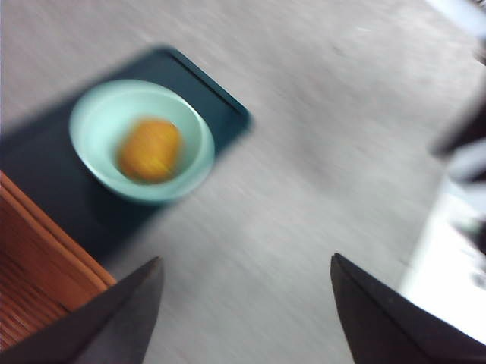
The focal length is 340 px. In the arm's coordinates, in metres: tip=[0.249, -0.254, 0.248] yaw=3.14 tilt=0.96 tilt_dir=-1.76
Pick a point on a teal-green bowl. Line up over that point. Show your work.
Teal-green bowl: pixel (105, 114)
Spot straight below the gripper: (185, 350)
Gap right in the picture ≈ -0.105 m
Gap up in the picture ≈ 0.204 m
Picture right, in the arm's axes = (cos(yaw), sin(yaw)) = (cos(3.14), sin(3.14)) = (-1.000, 0.002)
Picture up, in the arm's axes = (-sin(yaw), cos(yaw)) = (-0.002, -1.000)
Move = gap right × picture right + gap up × picture up = -0.105 × (-1.000, 0.002) + 0.204 × (-0.002, -1.000) = (0.105, -0.204) m
New position = tip + move = (0.249, -0.254) + (0.105, -0.204) = (0.354, -0.458) m
Distance to move = √(0.105² + (-0.204)²) = 0.229 m
Lined up already (within 0.02 m)? 0.229 ≥ 0.02, so no
